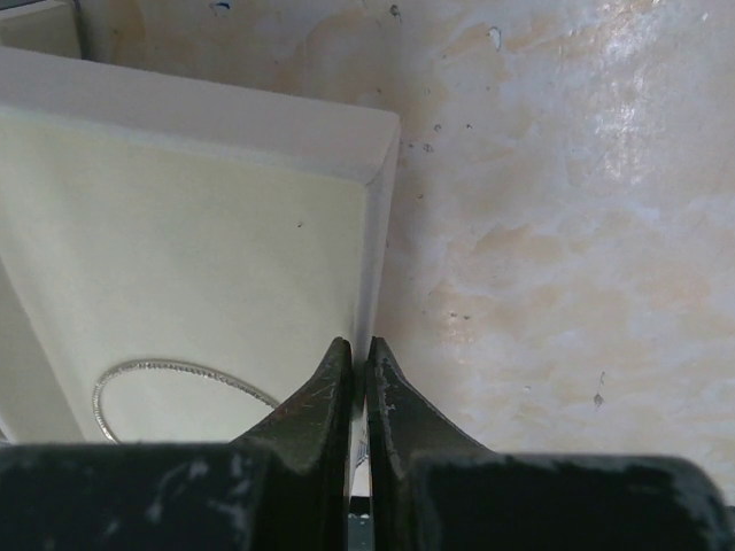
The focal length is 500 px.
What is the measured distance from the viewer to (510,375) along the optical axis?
224mm

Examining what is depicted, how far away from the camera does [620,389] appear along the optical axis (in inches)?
8.52

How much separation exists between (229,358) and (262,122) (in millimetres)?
104

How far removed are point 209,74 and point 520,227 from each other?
4.73 inches

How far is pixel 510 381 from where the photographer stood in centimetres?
22.6

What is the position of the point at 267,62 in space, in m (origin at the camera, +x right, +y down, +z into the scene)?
(-0.032, -0.069, 0.161)

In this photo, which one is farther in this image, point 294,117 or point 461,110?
point 461,110

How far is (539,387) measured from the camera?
8.83 inches

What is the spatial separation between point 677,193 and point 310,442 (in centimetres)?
15.0

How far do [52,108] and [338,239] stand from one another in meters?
0.073

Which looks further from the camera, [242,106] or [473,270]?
[473,270]

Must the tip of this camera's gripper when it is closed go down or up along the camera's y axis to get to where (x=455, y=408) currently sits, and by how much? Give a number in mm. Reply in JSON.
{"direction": "down", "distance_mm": 44}

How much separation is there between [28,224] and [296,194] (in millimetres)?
93

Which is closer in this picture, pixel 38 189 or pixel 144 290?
pixel 38 189

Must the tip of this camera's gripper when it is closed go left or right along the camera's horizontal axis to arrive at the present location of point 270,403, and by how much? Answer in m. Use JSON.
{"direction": "left", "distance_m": 0.037}

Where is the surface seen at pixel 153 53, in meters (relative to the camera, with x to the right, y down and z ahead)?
(-0.071, -0.074, 0.166)

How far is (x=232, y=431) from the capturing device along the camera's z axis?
21.7 cm

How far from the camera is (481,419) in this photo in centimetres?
24.5

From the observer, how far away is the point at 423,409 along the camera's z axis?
91mm

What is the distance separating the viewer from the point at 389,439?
0.248 ft

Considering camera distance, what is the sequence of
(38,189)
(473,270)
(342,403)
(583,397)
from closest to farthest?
(342,403) → (38,189) → (473,270) → (583,397)

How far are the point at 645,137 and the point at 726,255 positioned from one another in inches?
2.21

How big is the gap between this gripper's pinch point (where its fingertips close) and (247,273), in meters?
0.043

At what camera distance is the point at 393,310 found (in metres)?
0.213

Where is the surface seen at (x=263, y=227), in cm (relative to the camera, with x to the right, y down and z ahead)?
(-3.0, -1.4, 14.4)

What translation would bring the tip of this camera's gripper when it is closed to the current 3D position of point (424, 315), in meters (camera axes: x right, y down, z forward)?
(0.026, -0.005, 0.063)

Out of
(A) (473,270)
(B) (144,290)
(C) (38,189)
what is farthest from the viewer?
(A) (473,270)
